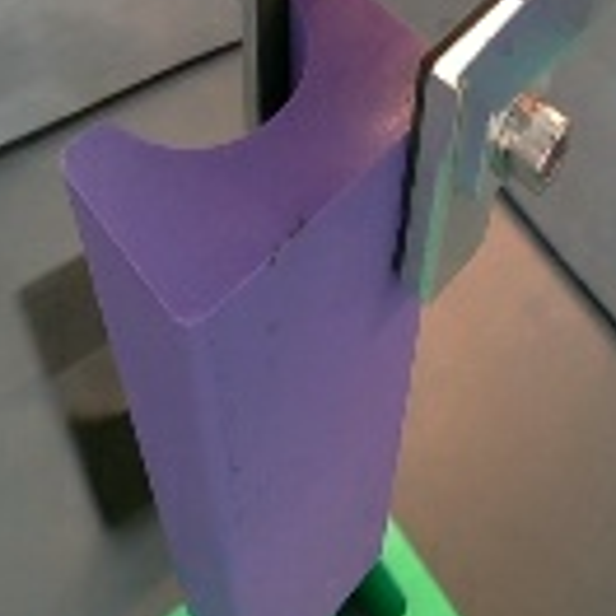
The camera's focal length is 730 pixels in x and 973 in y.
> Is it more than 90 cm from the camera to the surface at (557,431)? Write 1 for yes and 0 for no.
0
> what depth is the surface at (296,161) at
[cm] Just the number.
12.1
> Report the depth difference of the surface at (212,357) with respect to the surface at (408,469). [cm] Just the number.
-26.5
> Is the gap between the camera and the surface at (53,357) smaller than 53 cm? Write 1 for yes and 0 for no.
1
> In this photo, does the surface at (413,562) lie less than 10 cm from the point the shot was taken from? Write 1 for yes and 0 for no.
0
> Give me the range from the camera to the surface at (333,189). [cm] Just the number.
11.9
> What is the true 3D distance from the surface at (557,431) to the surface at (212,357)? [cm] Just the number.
31.6
